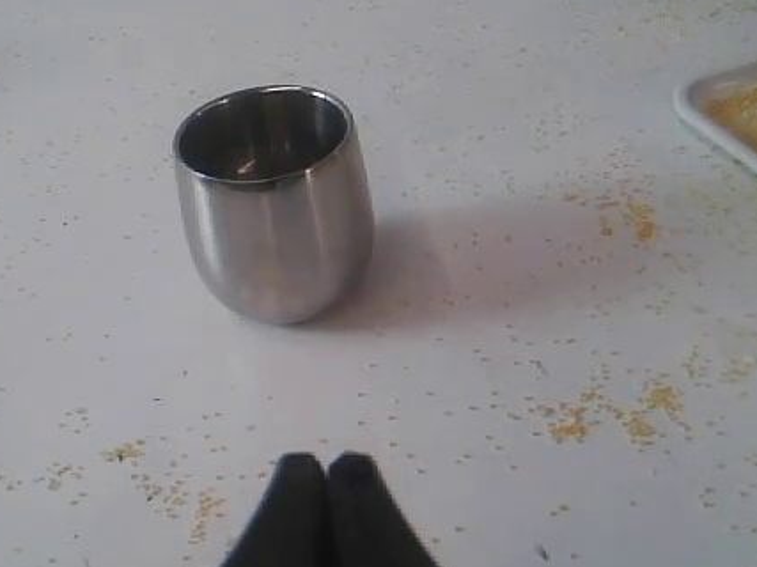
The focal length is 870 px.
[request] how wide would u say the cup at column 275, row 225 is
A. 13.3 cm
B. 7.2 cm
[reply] B
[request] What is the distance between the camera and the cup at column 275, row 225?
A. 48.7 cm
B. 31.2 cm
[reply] B
